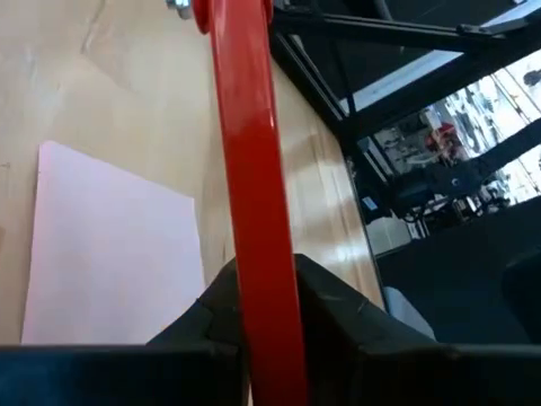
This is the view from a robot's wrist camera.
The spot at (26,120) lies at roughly 11.3 cm from the camera.
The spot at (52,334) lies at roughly 9.5 cm from the camera.
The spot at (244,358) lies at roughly 6.2 cm from the camera.
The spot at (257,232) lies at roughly 5.9 cm from the camera.
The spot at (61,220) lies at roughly 11.0 cm from the camera.
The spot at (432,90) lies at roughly 55.1 cm from the camera.
